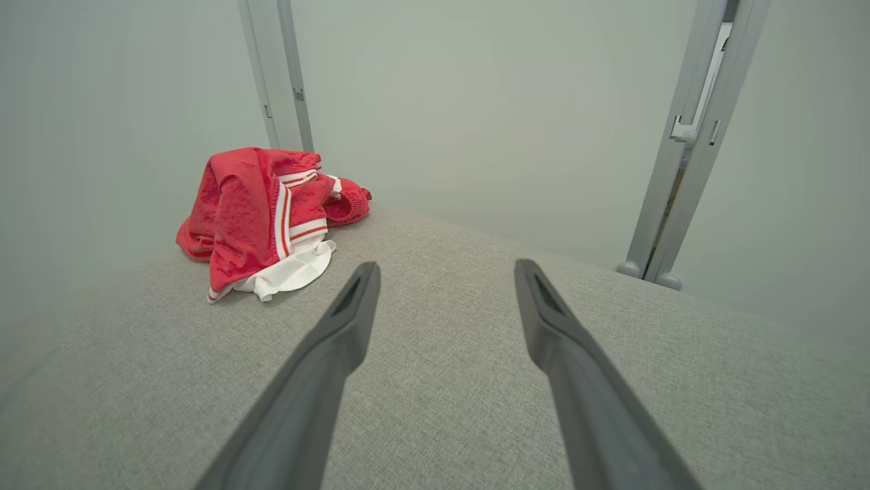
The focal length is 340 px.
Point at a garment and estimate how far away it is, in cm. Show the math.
Location: (270, 205)
Endpoints: (200, 183), (322, 271)
Size in the image = √((322 - 200)² + (271 - 183)²) = 150 px
Physical size ≈ 16.7 cm
Depth = focal length × physical size / size in the image = 340 × 16.7 / 150 = 37.9 cm
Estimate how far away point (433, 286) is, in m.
0.325
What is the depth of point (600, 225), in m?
0.632
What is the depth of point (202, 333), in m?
0.278
